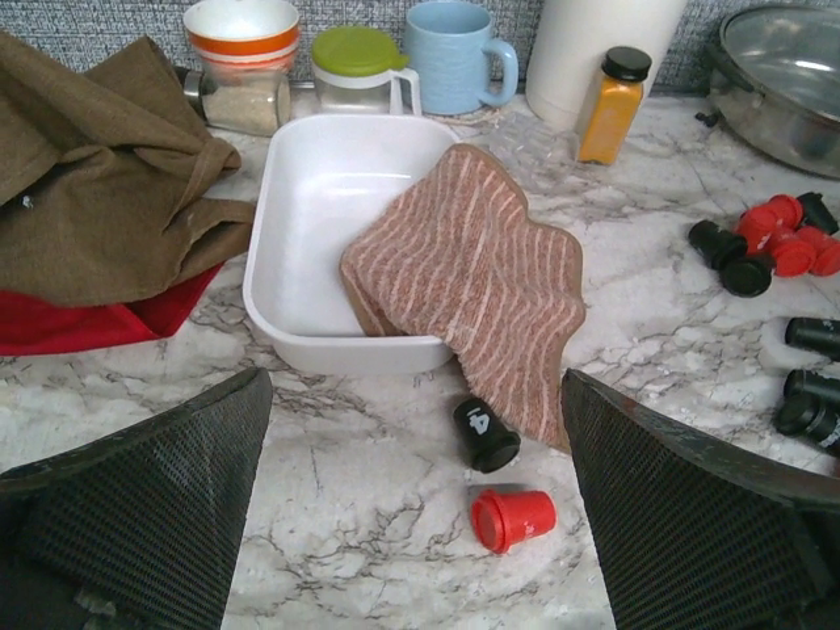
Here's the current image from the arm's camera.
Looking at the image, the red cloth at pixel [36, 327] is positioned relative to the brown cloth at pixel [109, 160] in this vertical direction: down.
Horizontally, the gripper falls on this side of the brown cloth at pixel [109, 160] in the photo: right
